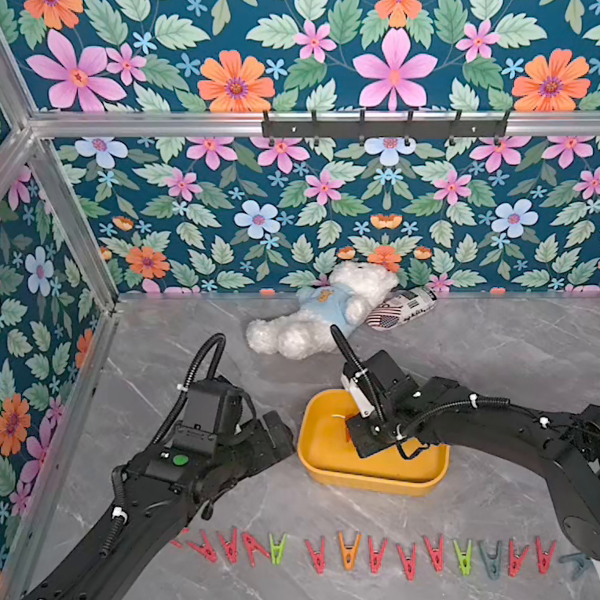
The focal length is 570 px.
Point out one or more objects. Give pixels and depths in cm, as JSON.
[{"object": "orange clothespin", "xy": [348, 551], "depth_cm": 87.4}, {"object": "grey teal clothespin", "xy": [492, 563], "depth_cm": 86.1}]
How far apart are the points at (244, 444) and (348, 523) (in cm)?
27.9
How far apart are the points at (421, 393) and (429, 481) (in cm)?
20.8
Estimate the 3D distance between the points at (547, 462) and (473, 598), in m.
0.395
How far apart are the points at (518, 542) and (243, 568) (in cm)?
42.8
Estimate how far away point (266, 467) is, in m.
0.760
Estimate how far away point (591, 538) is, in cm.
54.7
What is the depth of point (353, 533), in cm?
89.8
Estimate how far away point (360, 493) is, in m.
0.947
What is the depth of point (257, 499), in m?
0.945
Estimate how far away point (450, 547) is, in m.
0.886
